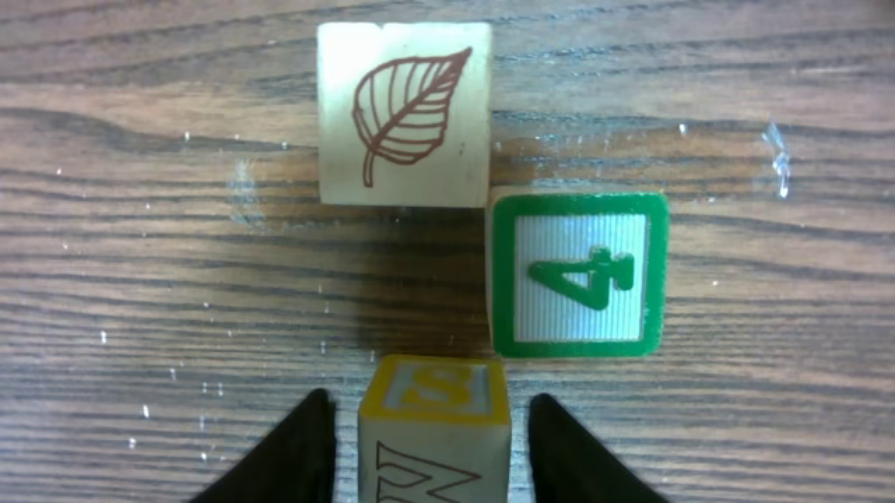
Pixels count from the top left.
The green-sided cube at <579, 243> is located 0.046 meters from the end effector's fingertips.
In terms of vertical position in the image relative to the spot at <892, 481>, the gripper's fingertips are further up.
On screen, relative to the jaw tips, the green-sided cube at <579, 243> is higher.
